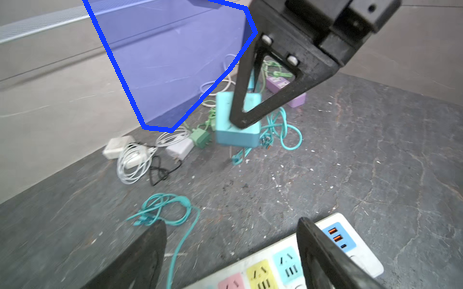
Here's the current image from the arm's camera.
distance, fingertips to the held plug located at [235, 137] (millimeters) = 68
